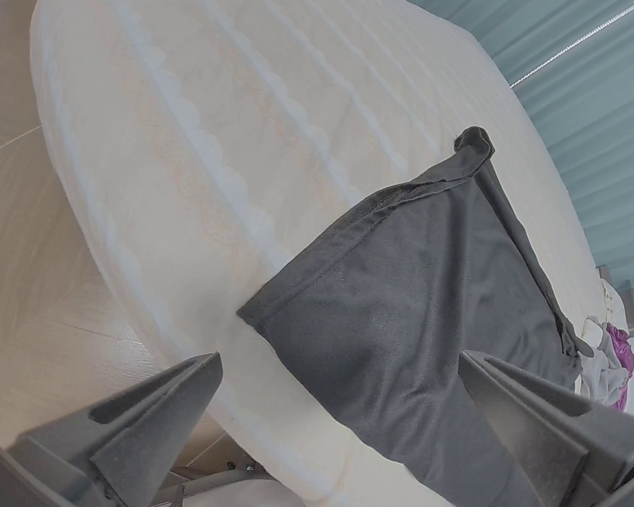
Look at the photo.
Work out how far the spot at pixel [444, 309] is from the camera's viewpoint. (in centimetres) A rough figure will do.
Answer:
21 cm
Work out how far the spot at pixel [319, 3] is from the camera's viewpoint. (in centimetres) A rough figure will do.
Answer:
25 cm
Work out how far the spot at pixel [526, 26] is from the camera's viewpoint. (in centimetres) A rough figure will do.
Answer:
79 cm
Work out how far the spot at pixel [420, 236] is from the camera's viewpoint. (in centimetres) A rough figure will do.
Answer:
21 cm
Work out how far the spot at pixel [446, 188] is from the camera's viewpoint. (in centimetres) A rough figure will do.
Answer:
25 cm
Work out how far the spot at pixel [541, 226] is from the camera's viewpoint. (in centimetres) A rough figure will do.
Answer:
44 cm
